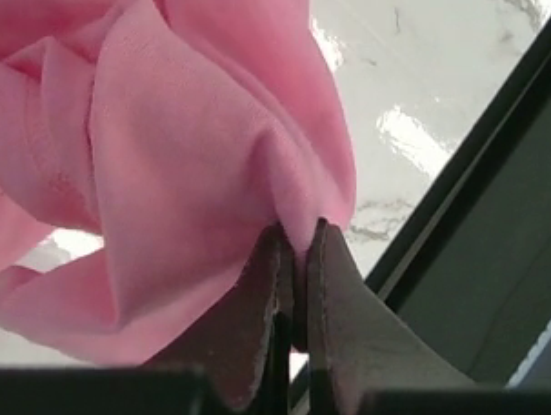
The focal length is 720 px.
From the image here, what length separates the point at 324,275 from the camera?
0.368 feet

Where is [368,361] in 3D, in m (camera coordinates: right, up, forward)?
(0.010, -0.017, 0.080)

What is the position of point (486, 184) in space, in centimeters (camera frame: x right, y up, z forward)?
(11.8, 1.3, 39.3)

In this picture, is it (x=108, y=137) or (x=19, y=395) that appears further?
(x=108, y=137)

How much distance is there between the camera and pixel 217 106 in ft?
0.48

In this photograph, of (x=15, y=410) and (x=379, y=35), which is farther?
(x=379, y=35)

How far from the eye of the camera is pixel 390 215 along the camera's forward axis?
370 millimetres

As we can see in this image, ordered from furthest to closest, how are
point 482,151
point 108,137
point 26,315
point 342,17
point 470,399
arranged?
point 482,151
point 342,17
point 26,315
point 108,137
point 470,399

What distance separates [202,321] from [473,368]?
37.3 centimetres

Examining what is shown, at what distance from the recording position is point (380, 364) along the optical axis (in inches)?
3.11

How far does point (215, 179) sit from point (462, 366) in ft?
1.06

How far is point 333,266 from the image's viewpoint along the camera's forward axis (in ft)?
0.38

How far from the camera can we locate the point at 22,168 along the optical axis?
201mm

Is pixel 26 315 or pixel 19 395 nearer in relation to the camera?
pixel 19 395

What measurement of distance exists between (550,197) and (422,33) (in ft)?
0.47

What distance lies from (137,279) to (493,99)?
0.895 ft

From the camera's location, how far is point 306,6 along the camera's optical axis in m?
0.29

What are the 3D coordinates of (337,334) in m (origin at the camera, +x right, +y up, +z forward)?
(0.008, -0.016, 0.090)

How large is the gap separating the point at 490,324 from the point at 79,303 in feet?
1.02

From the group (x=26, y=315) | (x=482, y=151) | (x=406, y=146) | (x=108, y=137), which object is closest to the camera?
(x=108, y=137)

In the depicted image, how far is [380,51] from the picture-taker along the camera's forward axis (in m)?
0.33

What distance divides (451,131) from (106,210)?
25.6 cm

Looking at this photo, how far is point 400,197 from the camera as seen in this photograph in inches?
14.55
